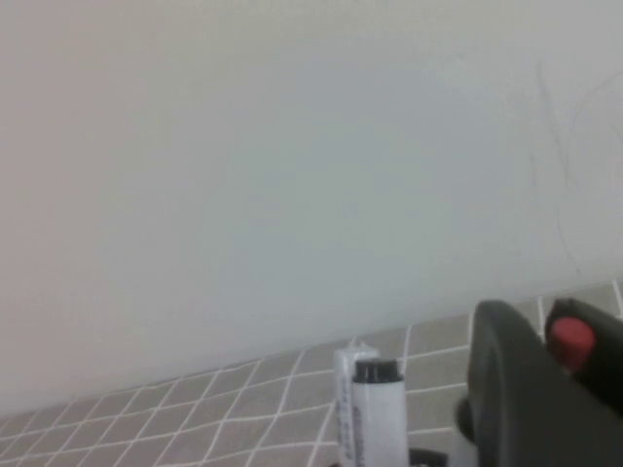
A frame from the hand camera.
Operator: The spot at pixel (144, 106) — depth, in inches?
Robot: approximately 18.7 in
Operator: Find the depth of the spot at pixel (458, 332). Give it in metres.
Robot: approximately 0.450 m
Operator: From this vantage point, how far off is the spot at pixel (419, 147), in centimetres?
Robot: approximately 42.3 cm
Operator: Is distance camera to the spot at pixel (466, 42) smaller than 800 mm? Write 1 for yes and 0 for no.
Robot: 1
